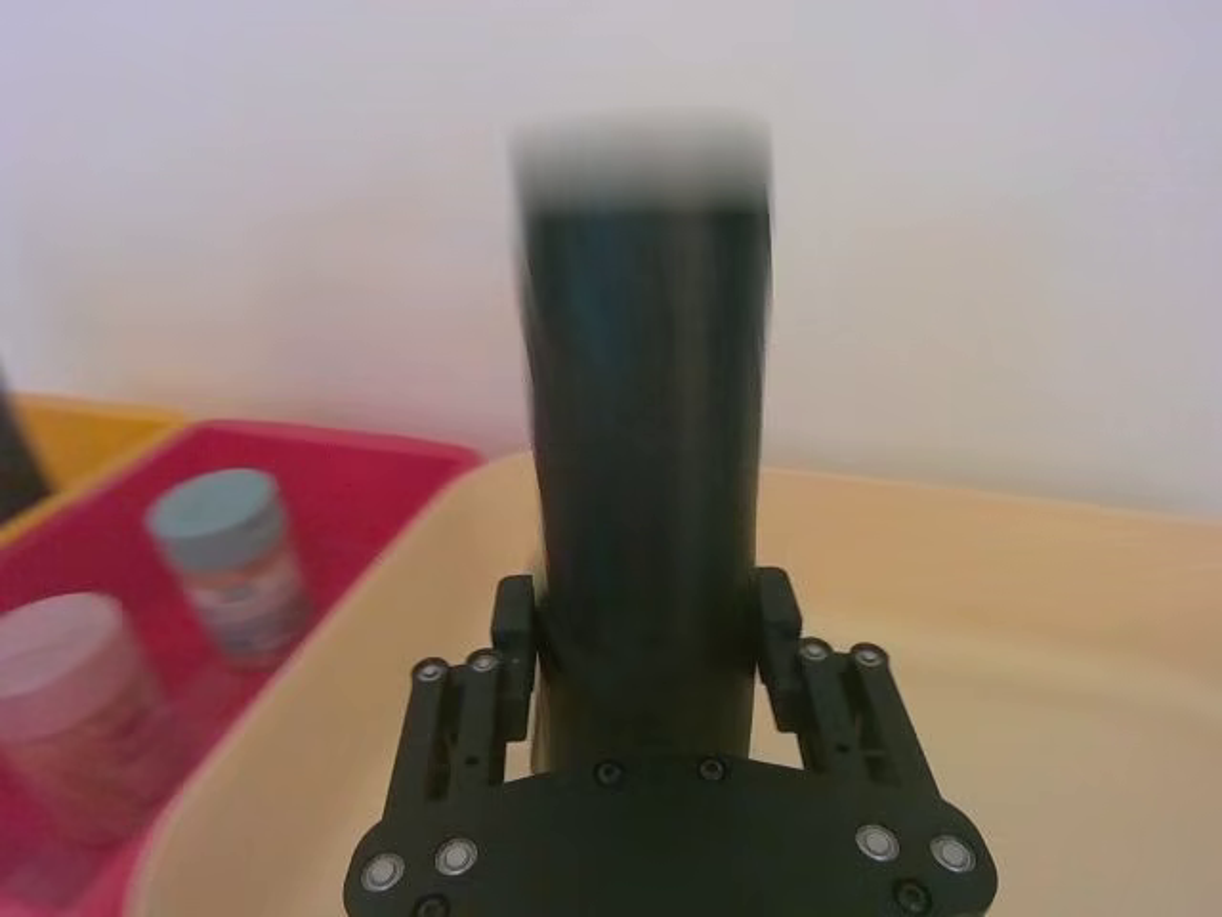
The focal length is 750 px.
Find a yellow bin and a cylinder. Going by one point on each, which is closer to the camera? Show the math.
Yellow bin: at (86, 440), depth ~ 43.2 cm
Cylinder: at (646, 218), depth ~ 11.6 cm
Comparison: 11.6 < 43.2
Closer: cylinder
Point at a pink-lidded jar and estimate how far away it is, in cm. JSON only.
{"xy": [90, 744], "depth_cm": 24.7}
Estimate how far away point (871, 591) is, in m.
0.34
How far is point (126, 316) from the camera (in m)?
0.46
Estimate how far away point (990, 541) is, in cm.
31.5
